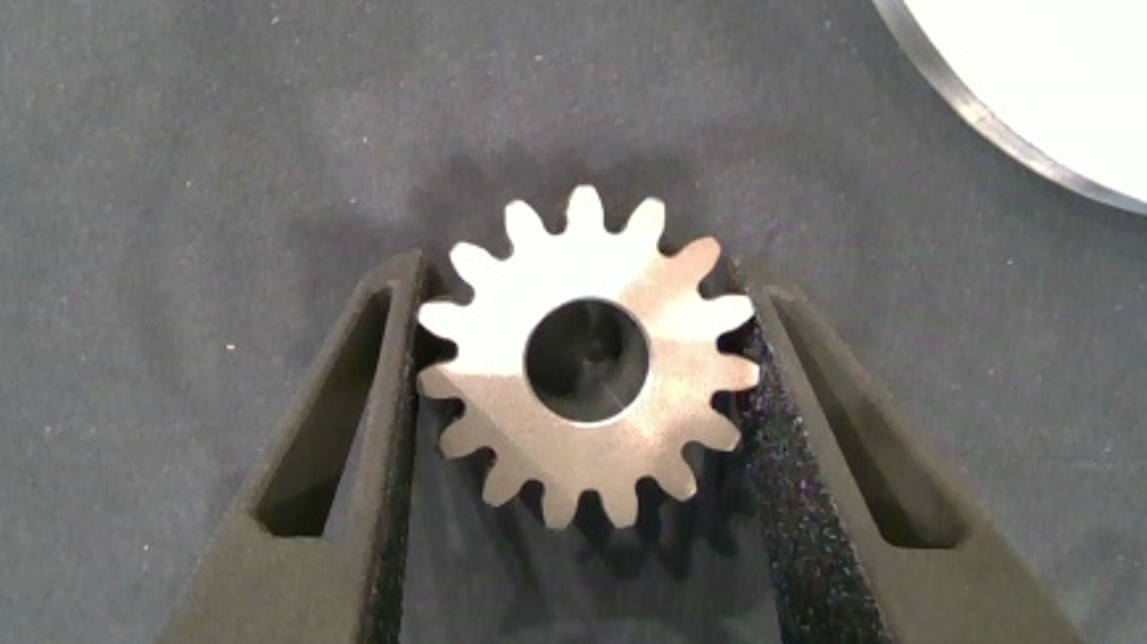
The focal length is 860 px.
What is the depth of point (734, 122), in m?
0.128
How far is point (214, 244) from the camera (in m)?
0.126
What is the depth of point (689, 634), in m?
0.133
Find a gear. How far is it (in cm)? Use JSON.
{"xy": [591, 365], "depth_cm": 12.3}
